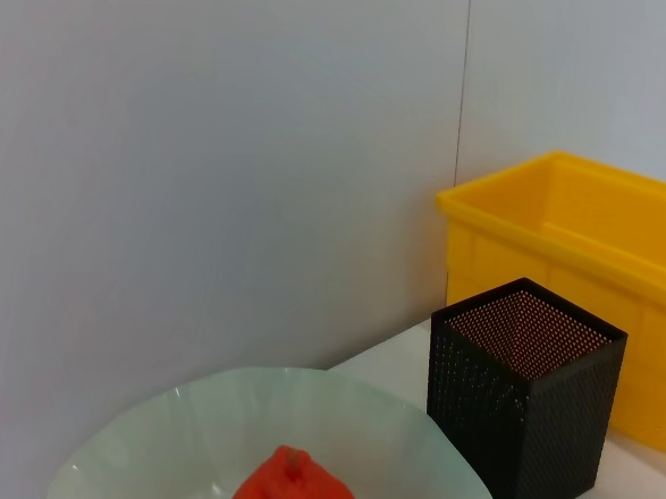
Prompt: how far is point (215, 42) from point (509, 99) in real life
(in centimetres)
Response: About 26.8 cm

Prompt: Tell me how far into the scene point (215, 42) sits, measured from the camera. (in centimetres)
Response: About 37.5 cm

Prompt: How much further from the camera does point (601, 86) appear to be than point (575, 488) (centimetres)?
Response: About 22.4 cm

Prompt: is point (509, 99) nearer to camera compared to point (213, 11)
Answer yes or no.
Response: No

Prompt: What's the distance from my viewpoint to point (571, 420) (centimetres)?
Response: About 36.0 cm

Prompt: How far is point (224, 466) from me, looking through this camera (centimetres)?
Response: About 40.5 cm

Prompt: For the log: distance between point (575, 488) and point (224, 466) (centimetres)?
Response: About 20.2 cm

